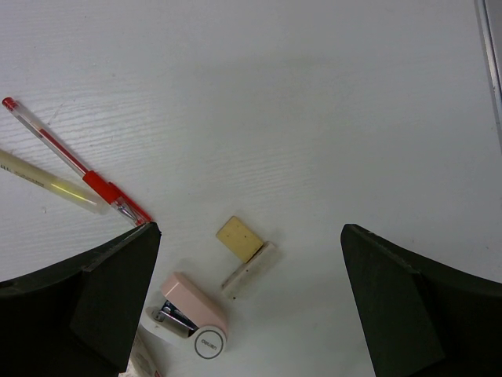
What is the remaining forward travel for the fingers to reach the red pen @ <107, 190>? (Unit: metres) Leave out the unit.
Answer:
0.069
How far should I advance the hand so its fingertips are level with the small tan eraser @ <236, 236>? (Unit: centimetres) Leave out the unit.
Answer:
4.7
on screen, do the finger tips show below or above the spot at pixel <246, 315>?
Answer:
above
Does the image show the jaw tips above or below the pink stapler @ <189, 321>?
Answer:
above
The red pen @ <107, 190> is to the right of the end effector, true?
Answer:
no
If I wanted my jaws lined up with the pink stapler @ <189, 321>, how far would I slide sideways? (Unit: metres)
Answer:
left 0.043
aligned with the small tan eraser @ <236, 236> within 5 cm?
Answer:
no
